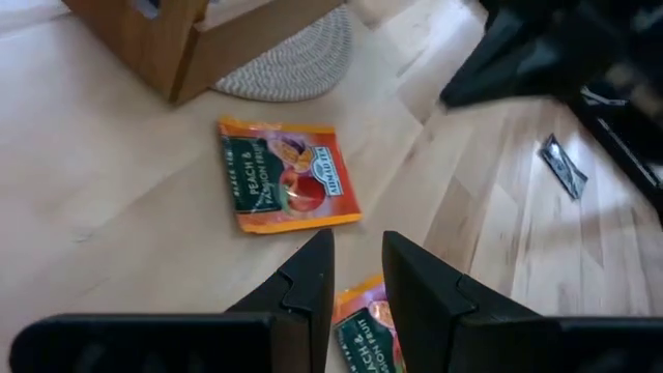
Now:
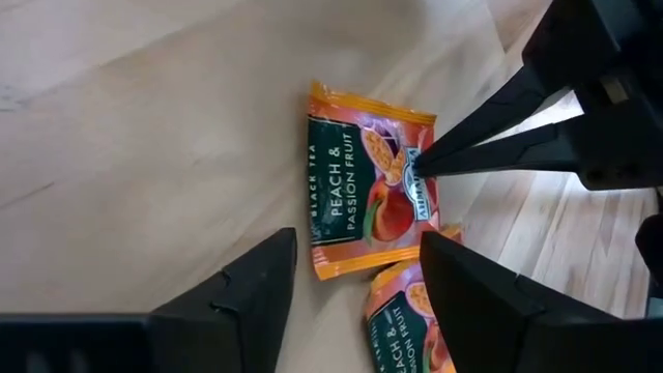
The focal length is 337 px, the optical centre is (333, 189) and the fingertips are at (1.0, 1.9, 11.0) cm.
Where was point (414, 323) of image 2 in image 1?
[381, 334]
